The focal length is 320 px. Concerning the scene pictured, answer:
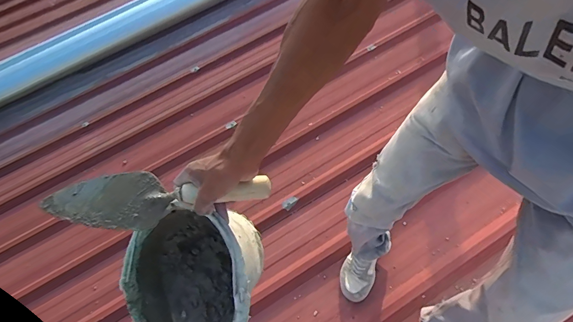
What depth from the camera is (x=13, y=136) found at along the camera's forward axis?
1.564 metres

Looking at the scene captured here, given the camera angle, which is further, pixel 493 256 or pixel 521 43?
pixel 493 256

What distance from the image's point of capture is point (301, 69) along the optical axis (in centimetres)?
37.7

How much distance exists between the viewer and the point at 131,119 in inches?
64.45

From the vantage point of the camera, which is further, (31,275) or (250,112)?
(31,275)

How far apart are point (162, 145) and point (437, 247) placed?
1231 millimetres

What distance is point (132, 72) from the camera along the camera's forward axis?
1802 millimetres

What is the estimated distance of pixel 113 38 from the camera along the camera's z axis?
181.6 cm

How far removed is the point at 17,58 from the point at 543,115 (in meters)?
1.974

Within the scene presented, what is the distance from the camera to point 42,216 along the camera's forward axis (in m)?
1.372

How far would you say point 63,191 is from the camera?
444 mm

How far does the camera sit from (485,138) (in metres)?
0.464

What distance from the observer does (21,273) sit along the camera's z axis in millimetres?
1215

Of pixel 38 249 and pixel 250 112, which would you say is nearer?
pixel 250 112

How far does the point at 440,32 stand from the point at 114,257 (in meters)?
1.864

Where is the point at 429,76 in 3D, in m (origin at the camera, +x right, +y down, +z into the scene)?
(0.677, -0.400, 1.535)

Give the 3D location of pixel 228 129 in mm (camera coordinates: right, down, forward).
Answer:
(-273, -147, 1519)

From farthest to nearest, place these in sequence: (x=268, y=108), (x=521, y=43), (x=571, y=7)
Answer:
(x=268, y=108) → (x=521, y=43) → (x=571, y=7)

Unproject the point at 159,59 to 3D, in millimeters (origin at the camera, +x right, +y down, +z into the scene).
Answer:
(-734, -591, 1880)

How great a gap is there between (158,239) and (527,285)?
0.598 metres

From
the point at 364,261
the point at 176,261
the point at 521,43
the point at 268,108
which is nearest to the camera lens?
the point at 521,43

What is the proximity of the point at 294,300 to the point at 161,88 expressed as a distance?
1282 mm

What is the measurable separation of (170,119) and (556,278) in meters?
1.545
